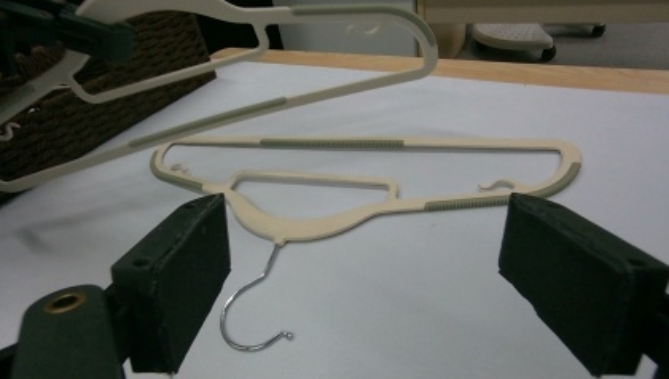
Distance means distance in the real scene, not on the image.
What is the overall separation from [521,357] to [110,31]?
325 millimetres

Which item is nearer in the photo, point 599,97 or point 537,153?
point 537,153

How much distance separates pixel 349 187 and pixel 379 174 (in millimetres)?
29

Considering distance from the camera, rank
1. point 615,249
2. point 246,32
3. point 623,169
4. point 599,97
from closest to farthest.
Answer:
point 615,249
point 623,169
point 599,97
point 246,32

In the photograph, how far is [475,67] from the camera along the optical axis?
17.71 inches

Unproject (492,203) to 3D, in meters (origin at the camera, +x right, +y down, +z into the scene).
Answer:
(0.113, 0.010, 0.246)

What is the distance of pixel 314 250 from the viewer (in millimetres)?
247

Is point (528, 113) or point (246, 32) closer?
point (528, 113)

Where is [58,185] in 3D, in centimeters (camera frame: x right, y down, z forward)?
(-30.8, -0.4, 38.2)

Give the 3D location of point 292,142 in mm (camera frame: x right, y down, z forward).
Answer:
(-43, -48, 353)

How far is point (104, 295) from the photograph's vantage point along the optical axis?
64mm

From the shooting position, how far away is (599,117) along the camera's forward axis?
295 millimetres

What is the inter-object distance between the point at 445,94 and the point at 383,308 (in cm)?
25.9

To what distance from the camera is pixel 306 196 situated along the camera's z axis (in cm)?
29.2

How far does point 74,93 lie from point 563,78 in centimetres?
55.8

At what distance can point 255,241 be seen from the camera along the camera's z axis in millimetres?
264

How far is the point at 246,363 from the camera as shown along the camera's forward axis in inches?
7.64

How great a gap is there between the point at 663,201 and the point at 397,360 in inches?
7.89

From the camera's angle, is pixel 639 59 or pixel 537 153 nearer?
pixel 537 153

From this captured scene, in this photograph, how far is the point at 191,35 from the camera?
0.49 m

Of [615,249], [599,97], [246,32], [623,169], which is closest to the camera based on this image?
[615,249]

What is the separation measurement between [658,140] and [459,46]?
1779 millimetres

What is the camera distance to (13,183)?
349 mm
